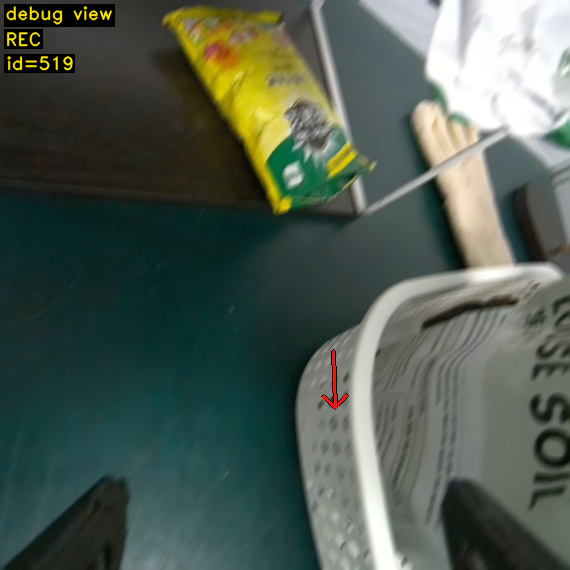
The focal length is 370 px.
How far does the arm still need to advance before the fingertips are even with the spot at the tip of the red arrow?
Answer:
0.080 m
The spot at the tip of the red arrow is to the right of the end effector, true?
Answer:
Yes
